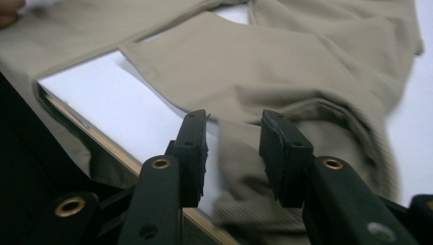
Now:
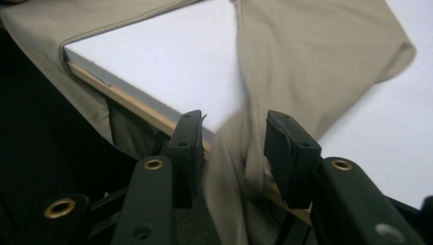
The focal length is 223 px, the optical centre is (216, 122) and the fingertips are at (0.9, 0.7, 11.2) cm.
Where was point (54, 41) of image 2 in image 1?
[27, 75]
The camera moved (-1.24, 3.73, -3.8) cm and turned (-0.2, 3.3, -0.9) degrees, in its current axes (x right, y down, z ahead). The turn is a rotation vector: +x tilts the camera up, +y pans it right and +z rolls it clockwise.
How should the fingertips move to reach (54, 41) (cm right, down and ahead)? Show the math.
In image 1: (27, 75)
Lens distortion: small
Corrected for the turn = (27, 75) rotated by (0.2, -3.3, 0.9) degrees = (4, 68)
Shift in x = 4 − 54 = -50 px
Pixels from centre = 4 − 216 = -212 px
Depth = (focal length × move right − pixels from centre × move ahead) / shift = (223 × (-1.24) − (-212) × (-3.8)) / (-50) = (-276.52 − 805.6) / (-50) = -1082.12 / (-50) = 21.6 cm
Right of the camera ≈ -15.8 cm
Down from the camera ≈ -8.0 cm
Offset = (right, down, depth) − fingertips = (-15.8, -8.0, 21.6) − (0.9, 0.7, 11.2) = (-16.7, -8.7, 10.4) cm
Between the fingers? no
